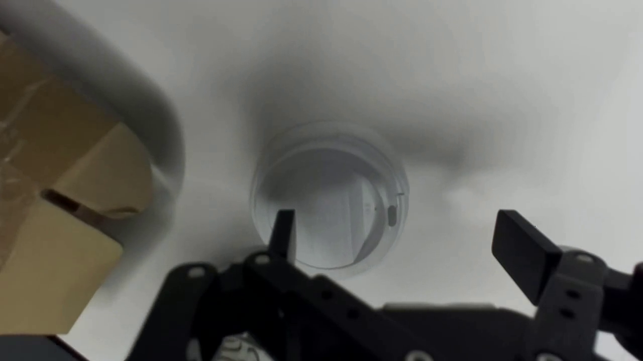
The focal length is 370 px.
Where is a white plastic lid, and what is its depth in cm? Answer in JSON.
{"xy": [329, 174], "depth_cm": 18.1}
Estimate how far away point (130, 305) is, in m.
0.239
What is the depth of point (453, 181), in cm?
19.3
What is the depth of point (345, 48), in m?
0.172
